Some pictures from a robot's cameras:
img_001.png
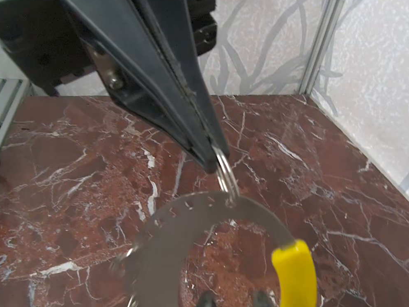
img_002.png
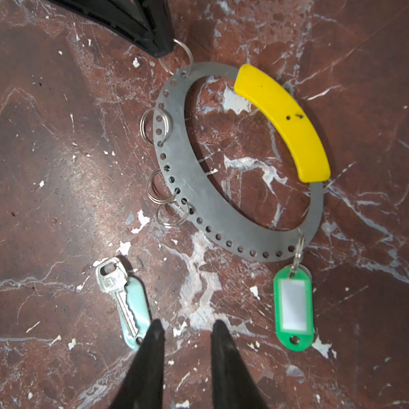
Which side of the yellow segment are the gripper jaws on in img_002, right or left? Left.
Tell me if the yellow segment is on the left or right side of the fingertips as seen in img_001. Right.
